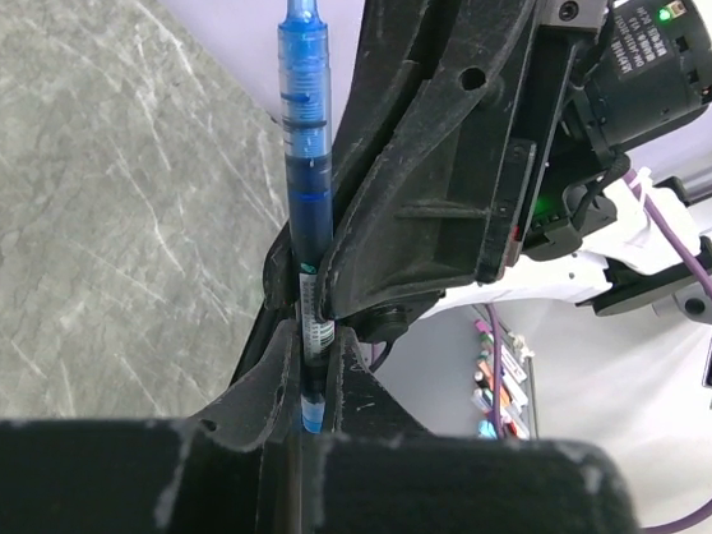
At what distance from the camera does point (326, 60) appear?
1. 1.4 cm
2. 4.9 cm
3. 2.6 cm
4. 9.3 cm
Answer: 4. 9.3 cm
Based on this photo, what's the distance between point (244, 162) and point (472, 182)?
1. 65.8 cm
2. 26.3 cm
3. 41.6 cm
Answer: 3. 41.6 cm
From point (326, 60), how far is point (625, 231)?
1. 33.1 cm
2. 66.0 cm
Answer: 1. 33.1 cm
Camera-to-point (244, 162) range?
1. 340.3 cm
2. 53.8 cm
3. 184.0 cm
4. 99.4 cm
Answer: 2. 53.8 cm
